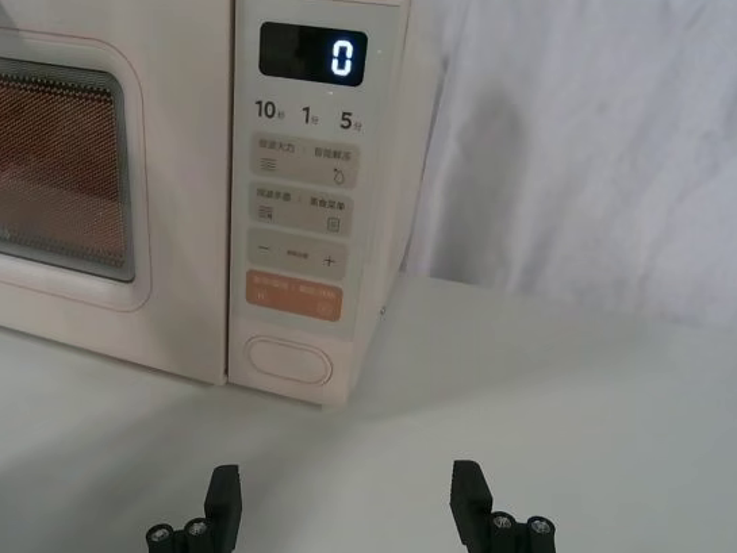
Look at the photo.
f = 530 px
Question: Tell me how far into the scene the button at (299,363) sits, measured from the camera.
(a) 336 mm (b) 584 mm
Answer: (a)

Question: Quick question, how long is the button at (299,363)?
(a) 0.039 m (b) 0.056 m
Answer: (b)

